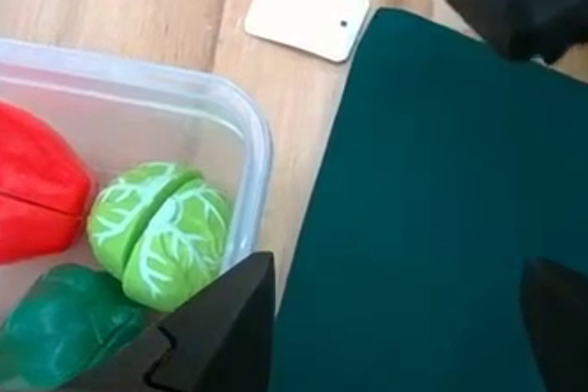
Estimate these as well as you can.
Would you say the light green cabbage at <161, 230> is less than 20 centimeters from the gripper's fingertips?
Yes

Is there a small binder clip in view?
No

